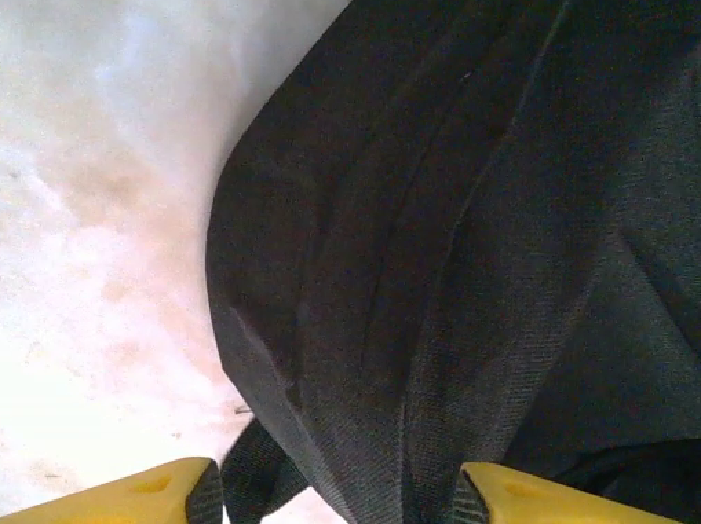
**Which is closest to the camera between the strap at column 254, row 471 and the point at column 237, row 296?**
The point at column 237, row 296.

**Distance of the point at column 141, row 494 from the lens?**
7.4 centimetres.

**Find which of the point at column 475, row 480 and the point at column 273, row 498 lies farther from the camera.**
The point at column 273, row 498.

